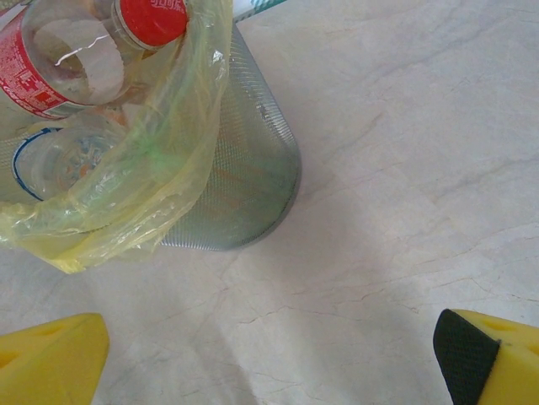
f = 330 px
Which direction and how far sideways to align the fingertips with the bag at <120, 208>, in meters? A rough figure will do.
I'd say 0.08 m to the left.

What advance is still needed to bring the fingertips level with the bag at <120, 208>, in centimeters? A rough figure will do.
The bag at <120, 208>: 10 cm.

